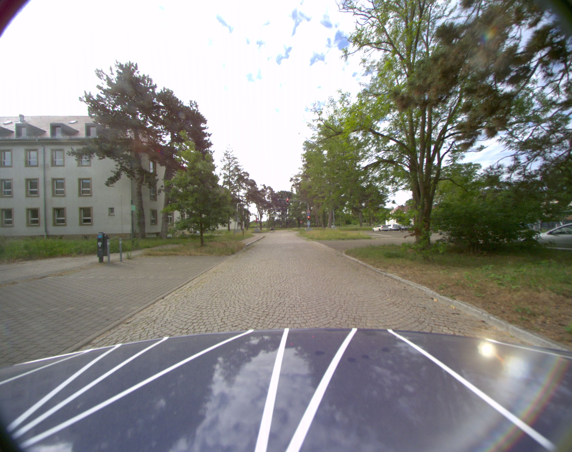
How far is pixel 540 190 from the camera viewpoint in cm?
645

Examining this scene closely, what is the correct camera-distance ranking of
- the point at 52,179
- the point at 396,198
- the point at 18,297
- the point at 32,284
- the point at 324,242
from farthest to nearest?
the point at 52,179, the point at 324,242, the point at 396,198, the point at 32,284, the point at 18,297

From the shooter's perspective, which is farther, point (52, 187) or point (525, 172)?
point (52, 187)

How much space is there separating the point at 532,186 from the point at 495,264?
9.07ft

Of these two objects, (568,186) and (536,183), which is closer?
(568,186)

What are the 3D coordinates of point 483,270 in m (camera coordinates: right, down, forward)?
(6.34, 1.35, 6.48)

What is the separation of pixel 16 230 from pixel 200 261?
3015 cm

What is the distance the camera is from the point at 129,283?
6.51 metres

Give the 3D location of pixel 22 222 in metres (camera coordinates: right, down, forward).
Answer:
(-30.97, -0.68, 23.55)

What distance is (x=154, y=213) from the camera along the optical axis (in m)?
28.5

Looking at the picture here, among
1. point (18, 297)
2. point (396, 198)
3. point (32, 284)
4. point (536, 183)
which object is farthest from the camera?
point (396, 198)

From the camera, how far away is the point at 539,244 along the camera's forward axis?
9.01 meters

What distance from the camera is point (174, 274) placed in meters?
7.71

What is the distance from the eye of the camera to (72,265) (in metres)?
9.20

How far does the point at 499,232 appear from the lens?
8326 mm

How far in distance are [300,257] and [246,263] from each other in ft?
8.96

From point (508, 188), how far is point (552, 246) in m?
2.87

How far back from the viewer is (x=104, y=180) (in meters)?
23.7

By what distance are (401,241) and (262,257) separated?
47.5 ft

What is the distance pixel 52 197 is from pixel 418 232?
36340 mm

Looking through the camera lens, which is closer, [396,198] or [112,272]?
[112,272]

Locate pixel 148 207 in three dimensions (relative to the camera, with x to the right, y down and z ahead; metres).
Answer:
(-18.54, -2.74, 26.81)

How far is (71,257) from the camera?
10.9 m
